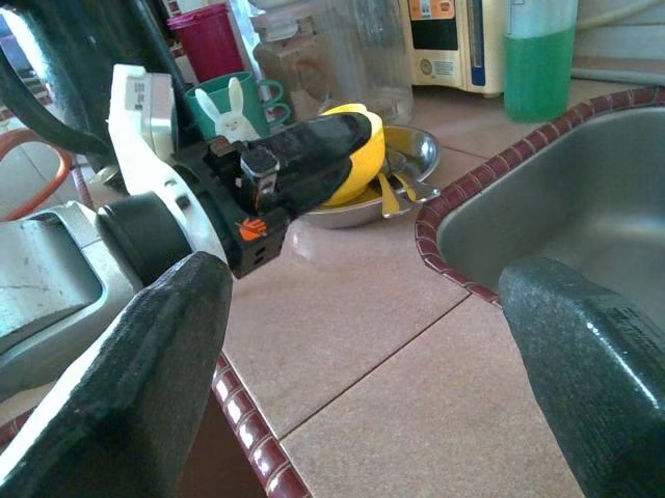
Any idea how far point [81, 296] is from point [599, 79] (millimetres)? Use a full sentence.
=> The straight-line distance between point [81, 296] and point [599, 79] is 527 mm.
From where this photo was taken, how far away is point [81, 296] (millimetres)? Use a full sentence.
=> In camera coordinates, point [81, 296] has a depth of 143 mm.
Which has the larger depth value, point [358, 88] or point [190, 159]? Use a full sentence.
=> When point [358, 88] and point [190, 159] are compared by camera distance, the farther is point [358, 88].
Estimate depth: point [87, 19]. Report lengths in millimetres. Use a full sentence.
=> Point [87, 19] appears at a camera distance of 415 mm.
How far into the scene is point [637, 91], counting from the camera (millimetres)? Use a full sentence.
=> The distance from the camera to point [637, 91] is 410 mm.
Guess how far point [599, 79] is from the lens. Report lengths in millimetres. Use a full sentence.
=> Point [599, 79] appears at a camera distance of 451 mm.
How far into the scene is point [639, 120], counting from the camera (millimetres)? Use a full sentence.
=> Along the camera's viewing axis, point [639, 120] is 400 mm out.
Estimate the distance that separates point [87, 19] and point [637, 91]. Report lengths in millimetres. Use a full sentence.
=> As the crow flies, point [87, 19] to point [637, 91] is 556 mm.
